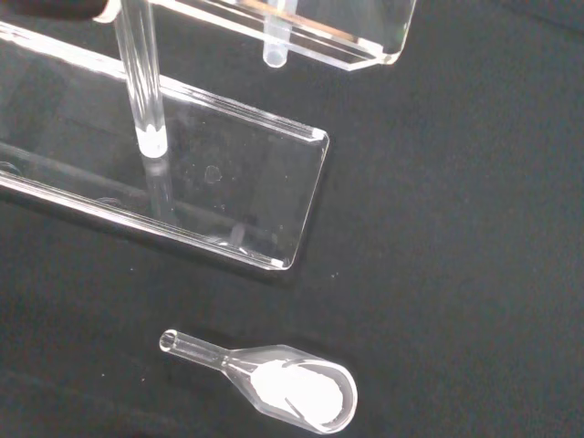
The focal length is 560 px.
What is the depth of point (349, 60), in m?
0.162
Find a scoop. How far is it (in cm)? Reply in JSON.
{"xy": [287, 388], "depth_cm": 29.4}
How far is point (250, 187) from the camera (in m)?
0.340
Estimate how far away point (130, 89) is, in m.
0.274
